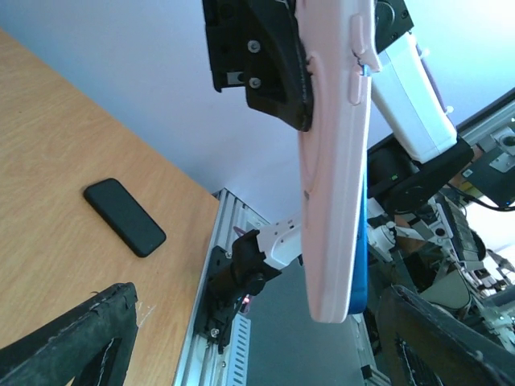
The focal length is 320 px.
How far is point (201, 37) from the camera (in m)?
0.637
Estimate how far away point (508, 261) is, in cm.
310.4
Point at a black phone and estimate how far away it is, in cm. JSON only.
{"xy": [109, 199], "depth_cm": 53.2}
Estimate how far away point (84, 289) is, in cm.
42.3
